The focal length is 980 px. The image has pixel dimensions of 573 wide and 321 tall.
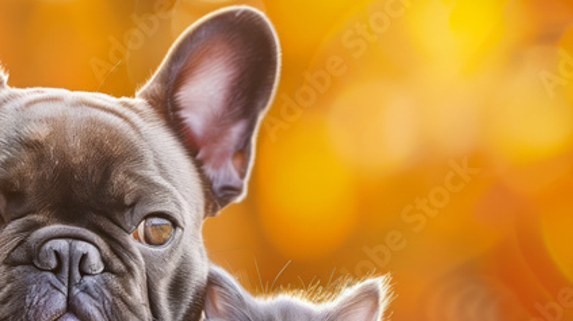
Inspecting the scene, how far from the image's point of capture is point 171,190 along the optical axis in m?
3.01

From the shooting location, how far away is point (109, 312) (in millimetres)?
2677

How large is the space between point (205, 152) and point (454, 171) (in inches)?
155

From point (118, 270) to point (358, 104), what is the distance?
4484 millimetres

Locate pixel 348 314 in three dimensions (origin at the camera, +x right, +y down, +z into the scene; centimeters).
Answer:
(19, 48, 305)

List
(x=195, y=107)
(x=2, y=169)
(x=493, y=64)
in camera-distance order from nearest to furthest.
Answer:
(x=2, y=169), (x=195, y=107), (x=493, y=64)

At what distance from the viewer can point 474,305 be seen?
7.27 m

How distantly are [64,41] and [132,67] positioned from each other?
3.49ft

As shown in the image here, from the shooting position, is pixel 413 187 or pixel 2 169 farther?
pixel 413 187

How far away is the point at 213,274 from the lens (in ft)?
10.0

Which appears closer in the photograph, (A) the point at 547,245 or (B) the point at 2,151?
(B) the point at 2,151

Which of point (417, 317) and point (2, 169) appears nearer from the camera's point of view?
point (2, 169)

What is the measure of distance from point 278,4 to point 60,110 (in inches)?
166

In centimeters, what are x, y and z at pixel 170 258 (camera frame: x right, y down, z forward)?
(-35, 30, 297)

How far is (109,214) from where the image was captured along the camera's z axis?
288 cm

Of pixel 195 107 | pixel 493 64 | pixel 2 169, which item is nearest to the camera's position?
pixel 2 169

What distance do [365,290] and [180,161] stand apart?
0.74 meters

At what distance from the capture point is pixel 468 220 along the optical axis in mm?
7444

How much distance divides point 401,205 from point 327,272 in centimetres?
298

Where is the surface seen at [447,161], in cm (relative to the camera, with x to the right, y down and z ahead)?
(116, 1, 714)

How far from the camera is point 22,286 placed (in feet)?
8.52

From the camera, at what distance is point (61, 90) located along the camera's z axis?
3384 millimetres

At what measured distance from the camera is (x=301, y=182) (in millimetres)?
7038
